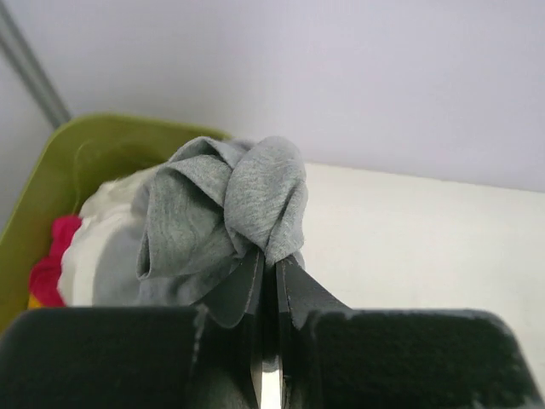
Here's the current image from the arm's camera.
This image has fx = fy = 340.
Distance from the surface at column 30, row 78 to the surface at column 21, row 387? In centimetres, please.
Roughly 58.8 centimetres.
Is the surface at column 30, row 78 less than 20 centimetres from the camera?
No.
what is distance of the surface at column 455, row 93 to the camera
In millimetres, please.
Roughly 503 millimetres.
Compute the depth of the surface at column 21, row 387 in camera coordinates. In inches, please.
Roughly 1.2 inches.
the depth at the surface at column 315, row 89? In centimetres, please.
Roughly 50.8 centimetres.
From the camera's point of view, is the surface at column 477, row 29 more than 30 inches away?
No.
